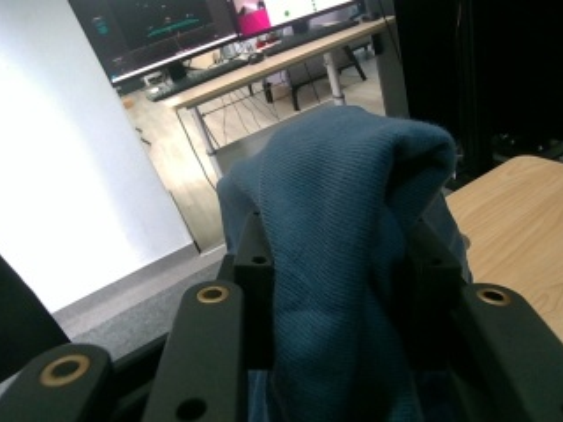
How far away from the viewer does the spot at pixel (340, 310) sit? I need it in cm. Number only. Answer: 7
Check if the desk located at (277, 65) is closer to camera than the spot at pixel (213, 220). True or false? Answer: true
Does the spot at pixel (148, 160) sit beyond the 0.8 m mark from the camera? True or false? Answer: true
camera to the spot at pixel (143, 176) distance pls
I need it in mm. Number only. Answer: 1699
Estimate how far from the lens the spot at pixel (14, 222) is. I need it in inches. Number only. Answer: 61
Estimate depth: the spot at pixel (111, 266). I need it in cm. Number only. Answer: 178
